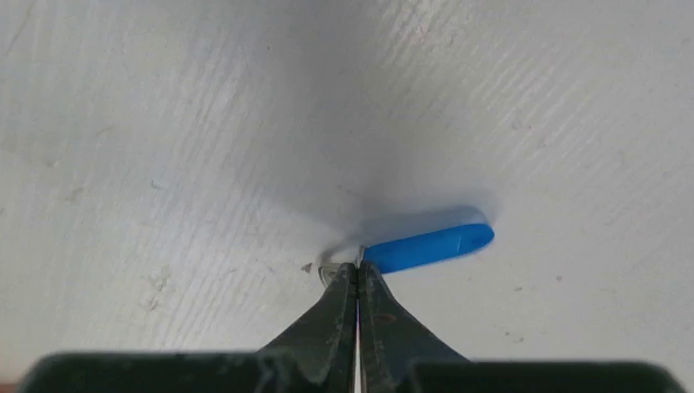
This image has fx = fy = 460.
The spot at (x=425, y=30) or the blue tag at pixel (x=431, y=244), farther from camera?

It's the blue tag at pixel (x=431, y=244).

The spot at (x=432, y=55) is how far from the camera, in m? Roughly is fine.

0.12 metres.

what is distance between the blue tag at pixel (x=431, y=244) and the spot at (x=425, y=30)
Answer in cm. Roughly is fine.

My estimate is 7 centimetres.

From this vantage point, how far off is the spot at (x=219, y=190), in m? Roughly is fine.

I'd say 0.15 metres.

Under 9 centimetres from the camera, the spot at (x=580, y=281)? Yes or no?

No.

